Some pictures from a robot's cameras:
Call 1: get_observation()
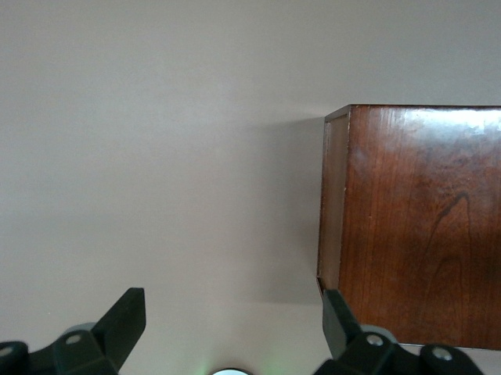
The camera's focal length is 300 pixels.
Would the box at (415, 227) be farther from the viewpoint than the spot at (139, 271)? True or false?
false
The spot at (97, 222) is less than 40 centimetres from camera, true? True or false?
false
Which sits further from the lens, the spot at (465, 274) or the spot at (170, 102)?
spot at (170, 102)
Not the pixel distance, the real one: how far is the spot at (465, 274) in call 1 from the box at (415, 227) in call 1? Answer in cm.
10.1
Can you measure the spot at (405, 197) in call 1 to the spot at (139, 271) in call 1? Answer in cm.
57.6
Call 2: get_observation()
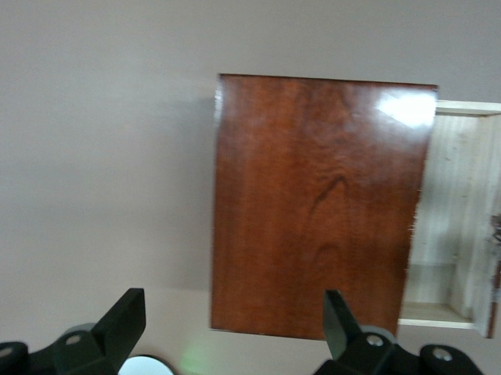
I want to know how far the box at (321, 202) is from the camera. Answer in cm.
38.2
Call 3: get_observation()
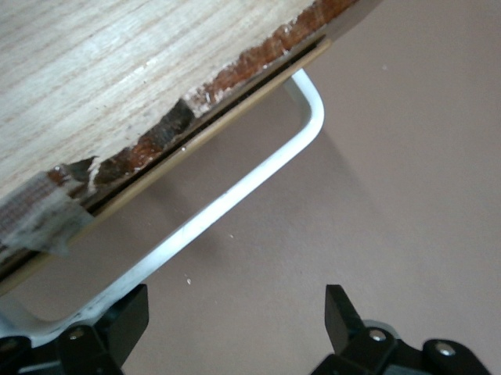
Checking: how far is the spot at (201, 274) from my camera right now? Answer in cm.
26.9
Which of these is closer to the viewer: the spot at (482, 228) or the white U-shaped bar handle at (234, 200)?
white U-shaped bar handle at (234, 200)
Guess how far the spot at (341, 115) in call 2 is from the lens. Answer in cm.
36.1
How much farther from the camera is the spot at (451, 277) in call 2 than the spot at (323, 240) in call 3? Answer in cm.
18.4
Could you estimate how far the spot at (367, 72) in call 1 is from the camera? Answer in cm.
58.7
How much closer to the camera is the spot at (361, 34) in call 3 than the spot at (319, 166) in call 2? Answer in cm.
5.3
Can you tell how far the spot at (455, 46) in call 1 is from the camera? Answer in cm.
56.7
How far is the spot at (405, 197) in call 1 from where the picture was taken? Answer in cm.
41.0
